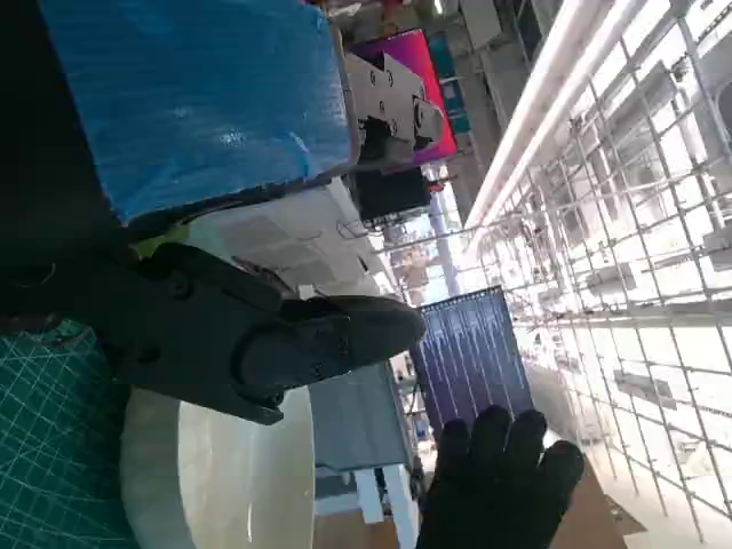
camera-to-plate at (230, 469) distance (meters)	0.40
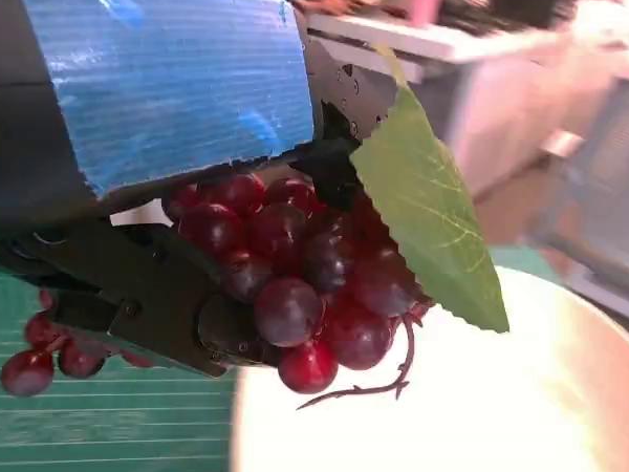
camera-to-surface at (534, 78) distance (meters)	1.84
